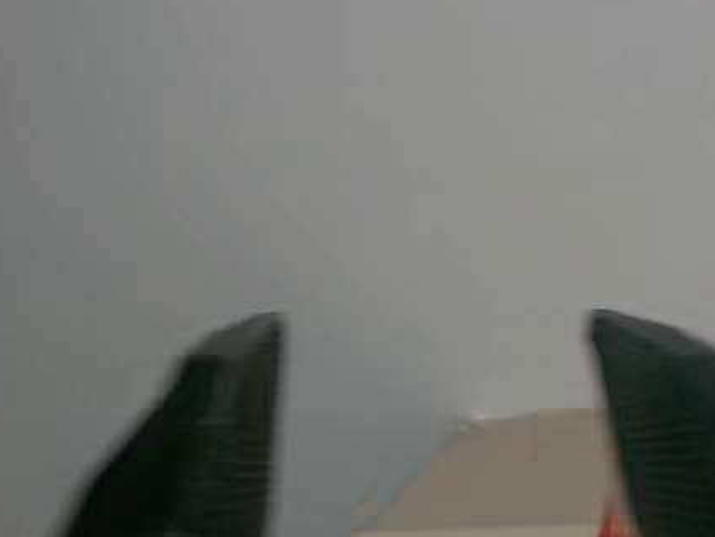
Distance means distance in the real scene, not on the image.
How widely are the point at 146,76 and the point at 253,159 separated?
16.2 cm

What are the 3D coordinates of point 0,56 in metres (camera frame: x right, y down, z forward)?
(-0.439, -0.262, 0.822)

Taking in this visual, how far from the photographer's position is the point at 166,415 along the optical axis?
71 millimetres

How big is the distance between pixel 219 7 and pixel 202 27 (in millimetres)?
28

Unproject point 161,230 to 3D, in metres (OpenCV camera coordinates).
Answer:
(-0.228, -0.045, 0.775)

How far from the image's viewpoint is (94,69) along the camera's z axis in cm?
77.0

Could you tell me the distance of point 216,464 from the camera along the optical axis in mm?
68

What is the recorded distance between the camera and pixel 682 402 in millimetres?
72

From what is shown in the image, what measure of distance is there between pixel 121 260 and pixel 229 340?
77.8cm

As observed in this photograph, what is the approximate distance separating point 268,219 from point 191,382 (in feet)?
2.148

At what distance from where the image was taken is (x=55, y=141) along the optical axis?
0.812m

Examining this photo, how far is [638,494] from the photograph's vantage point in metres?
0.084

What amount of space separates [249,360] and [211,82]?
69.4 cm

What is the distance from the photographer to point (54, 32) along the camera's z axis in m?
0.780

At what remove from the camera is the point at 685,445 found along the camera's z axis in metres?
0.071

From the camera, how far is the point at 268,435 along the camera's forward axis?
0.090 m

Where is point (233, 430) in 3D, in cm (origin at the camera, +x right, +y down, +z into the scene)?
(-1.4, 1.8, 7.2)

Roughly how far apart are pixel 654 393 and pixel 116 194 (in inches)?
30.97
